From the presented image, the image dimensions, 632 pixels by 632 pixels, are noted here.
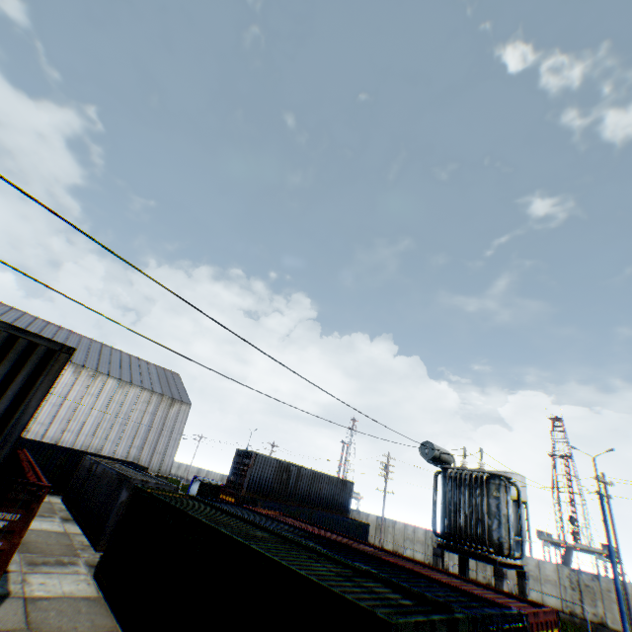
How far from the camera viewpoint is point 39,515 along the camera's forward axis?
17156mm

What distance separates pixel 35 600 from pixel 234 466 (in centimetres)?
1672

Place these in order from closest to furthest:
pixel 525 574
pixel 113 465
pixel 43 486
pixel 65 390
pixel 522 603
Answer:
pixel 43 486 < pixel 522 603 < pixel 525 574 < pixel 113 465 < pixel 65 390

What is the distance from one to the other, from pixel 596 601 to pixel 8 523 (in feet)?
113

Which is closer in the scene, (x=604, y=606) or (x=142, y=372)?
(x=604, y=606)

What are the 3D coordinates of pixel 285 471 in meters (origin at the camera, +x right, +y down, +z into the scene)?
(-2.47, 12.74, 25.88)

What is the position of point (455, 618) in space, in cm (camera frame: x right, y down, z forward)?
(233, 504, 526)

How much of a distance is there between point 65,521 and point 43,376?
15984 millimetres

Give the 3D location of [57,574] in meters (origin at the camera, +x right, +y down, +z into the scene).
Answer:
(-8.86, 8.86, 10.84)

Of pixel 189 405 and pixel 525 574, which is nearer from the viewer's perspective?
pixel 525 574

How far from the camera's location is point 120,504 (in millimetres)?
14828

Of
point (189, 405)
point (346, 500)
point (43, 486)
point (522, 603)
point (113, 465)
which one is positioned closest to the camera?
point (43, 486)

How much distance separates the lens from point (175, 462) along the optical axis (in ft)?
260

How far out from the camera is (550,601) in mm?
23922

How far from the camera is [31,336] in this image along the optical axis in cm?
716

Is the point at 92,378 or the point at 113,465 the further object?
the point at 92,378

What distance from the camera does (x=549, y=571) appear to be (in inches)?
973

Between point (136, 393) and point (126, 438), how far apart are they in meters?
5.69

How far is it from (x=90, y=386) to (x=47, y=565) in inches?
1271

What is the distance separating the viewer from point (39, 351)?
23.6 ft

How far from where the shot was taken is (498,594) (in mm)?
8984

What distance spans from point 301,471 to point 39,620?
20.5 m

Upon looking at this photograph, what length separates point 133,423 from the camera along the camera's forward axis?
132 feet
